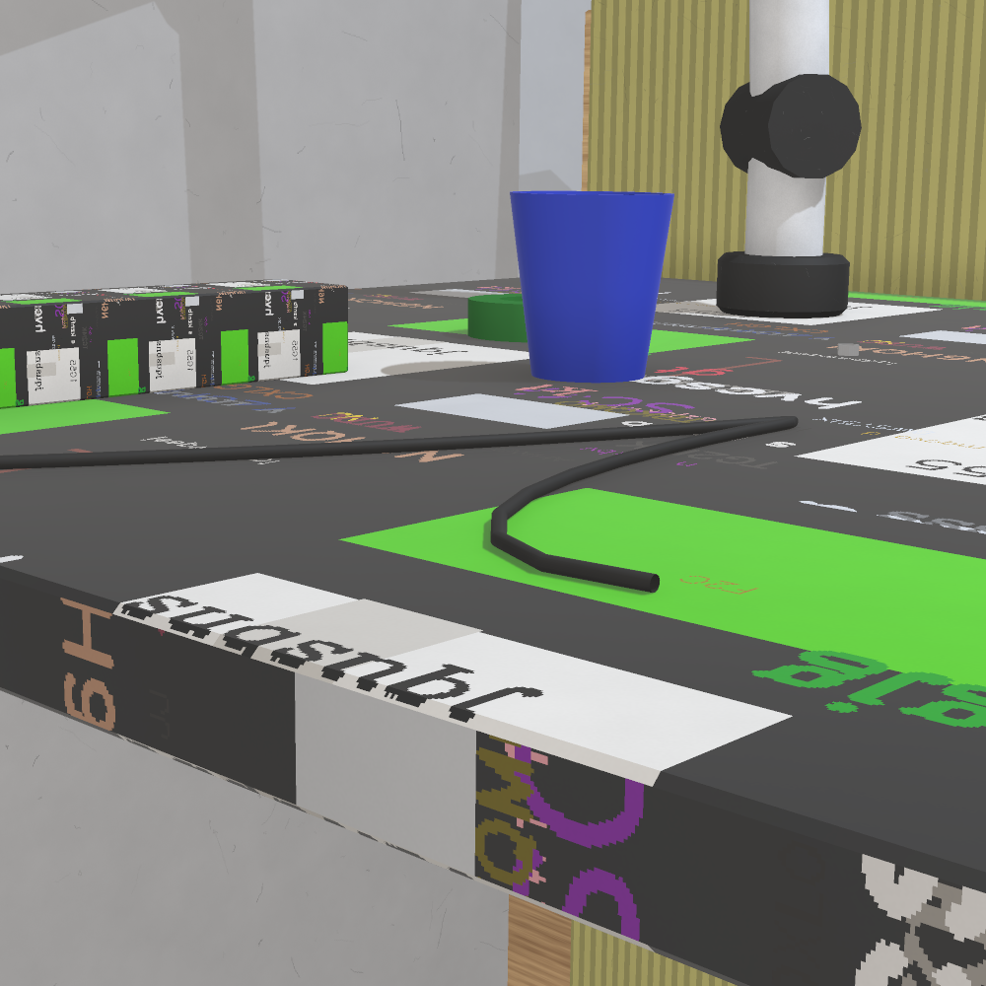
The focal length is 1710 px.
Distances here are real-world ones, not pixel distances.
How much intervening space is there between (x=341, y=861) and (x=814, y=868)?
1170mm

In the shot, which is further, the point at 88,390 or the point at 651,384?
the point at 651,384

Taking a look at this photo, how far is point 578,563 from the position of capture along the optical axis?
379 millimetres

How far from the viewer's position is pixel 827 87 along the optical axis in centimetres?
97.7

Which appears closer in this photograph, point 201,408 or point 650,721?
point 650,721

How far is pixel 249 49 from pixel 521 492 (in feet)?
2.691

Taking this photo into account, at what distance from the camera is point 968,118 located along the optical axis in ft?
3.716

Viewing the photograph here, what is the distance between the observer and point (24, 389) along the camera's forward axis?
0.622 metres

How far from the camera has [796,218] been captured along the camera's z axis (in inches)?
39.28

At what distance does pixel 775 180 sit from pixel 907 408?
0.383 metres

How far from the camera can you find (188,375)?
67.2 cm

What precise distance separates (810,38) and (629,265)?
35.4 cm

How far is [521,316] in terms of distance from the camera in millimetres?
851

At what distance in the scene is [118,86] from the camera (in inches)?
44.09

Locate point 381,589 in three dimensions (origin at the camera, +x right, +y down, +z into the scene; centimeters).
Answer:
(-2.4, 2.1, 37.0)

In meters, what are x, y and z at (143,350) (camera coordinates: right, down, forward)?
(-0.134, -0.055, 0.655)

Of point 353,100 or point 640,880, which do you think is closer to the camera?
point 640,880
